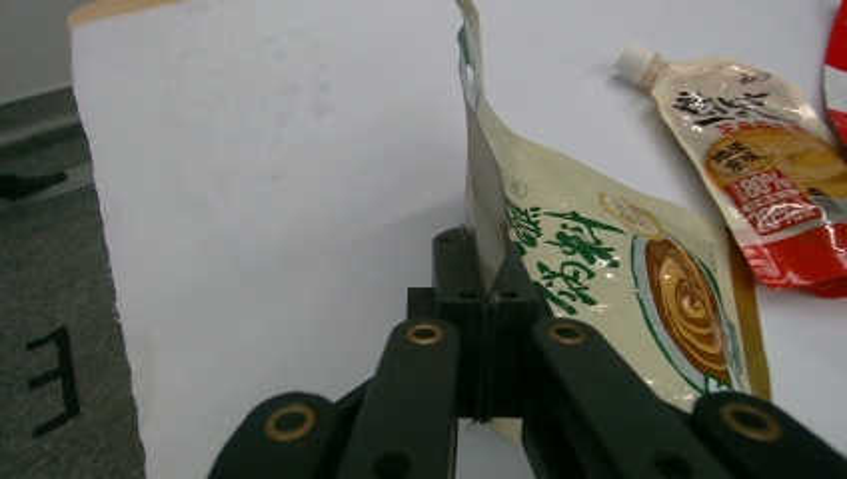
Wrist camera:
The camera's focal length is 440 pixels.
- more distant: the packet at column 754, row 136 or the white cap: the white cap
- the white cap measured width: 2.2 cm
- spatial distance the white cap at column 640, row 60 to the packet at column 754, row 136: 7.5 cm
